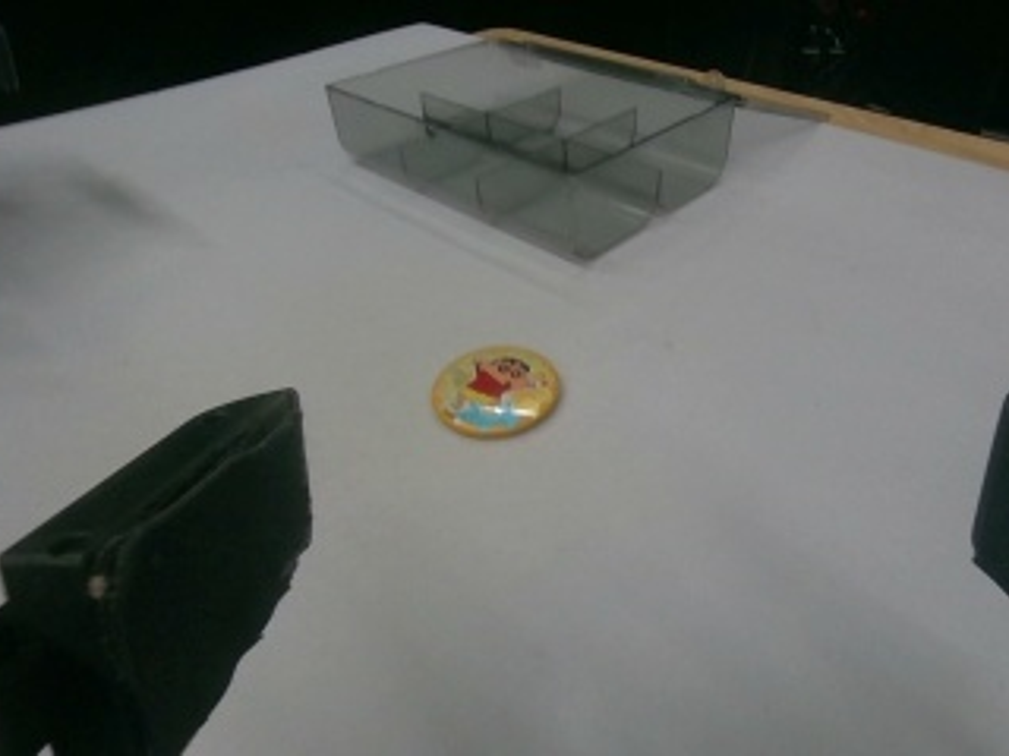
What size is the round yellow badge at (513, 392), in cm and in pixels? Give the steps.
Actual size ≈ 4.4 cm
Edges: (433, 392), (559, 392)
Size in pixels = 559 - 433 = 126 px
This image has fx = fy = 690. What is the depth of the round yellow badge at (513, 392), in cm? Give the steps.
Depth = focal length * actual size / size in pixels = 690 * 4.4 / 126 = 24.1 cm
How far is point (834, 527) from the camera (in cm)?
19.6
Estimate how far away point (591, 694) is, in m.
0.161
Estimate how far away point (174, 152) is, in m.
0.418
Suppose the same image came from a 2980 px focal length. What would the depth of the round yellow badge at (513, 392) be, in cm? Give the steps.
Depth = focal length * actual size / size in pixels = 2980 * 4.4 / 126 = 104.1 cm
